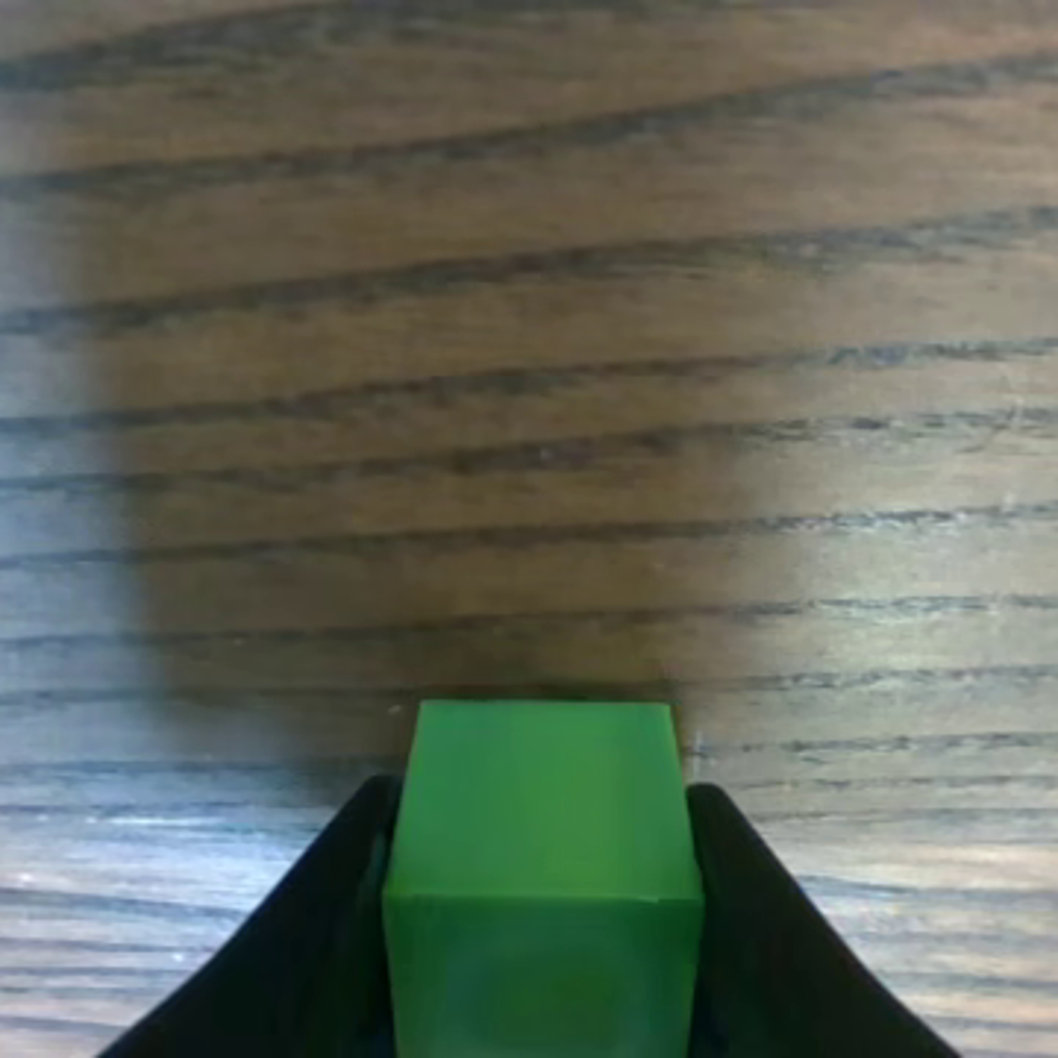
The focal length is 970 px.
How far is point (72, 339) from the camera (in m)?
0.087
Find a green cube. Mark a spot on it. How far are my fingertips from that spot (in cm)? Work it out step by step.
Where the fingertips would meet: pixel (539, 835), depth ≈ 9.9 cm
Green cube: pixel (545, 891), depth ≈ 7.4 cm
Ahead = object depth - fingertip depth = 7.4 - 9.9 = -2.5 cm
Right of the fingertips ≈ 0.0 cm
Down from the fingertips ≈ -0.4 cm
Distance = √(ahead² + right² + down²) = √((-2.5)² + 0.0² + (-0.4)²) = 2.5 cm
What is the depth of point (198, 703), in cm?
10.2
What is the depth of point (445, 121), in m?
0.080
